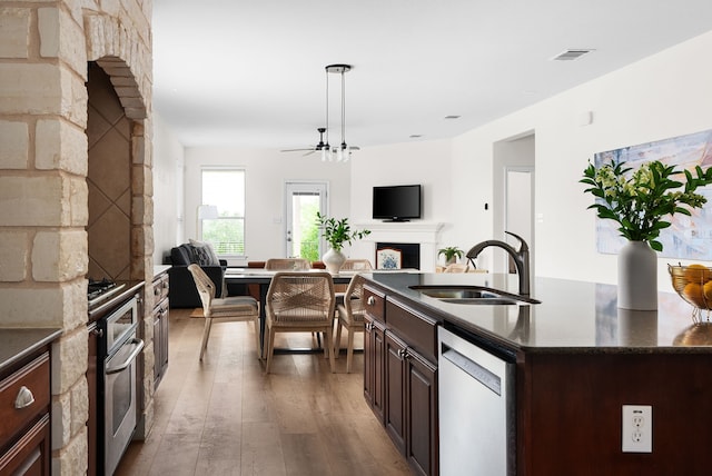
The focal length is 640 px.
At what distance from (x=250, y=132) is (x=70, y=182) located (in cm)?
852

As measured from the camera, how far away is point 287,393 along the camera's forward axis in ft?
14.4

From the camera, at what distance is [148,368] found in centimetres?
352

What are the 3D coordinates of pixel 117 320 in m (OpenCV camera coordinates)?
(-0.99, 0.35, 2.66)

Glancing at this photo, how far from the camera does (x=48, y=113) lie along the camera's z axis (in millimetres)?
1910

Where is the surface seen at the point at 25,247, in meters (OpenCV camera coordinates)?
(-1.00, 0.03, 1.93)

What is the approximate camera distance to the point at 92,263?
11.3ft

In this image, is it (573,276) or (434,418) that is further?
(573,276)

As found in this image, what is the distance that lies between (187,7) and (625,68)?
4081mm

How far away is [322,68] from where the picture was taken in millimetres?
6129

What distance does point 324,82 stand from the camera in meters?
6.71

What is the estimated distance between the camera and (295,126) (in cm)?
959

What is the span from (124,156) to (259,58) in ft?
8.70

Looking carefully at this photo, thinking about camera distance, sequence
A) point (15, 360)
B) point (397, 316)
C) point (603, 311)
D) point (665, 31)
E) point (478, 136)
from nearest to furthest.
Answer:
point (15, 360) → point (603, 311) → point (397, 316) → point (665, 31) → point (478, 136)

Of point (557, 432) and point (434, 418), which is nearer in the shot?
point (557, 432)

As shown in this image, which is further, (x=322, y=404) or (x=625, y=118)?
(x=625, y=118)

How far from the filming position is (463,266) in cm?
589

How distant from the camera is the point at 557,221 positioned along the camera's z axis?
7344mm

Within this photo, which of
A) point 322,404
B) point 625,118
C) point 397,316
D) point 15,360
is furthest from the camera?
point 625,118

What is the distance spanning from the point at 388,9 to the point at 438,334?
2.98 meters

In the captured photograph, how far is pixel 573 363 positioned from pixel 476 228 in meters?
8.46

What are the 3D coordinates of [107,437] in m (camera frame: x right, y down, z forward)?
(-0.97, 0.78, 2.50)

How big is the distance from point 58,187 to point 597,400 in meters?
1.63
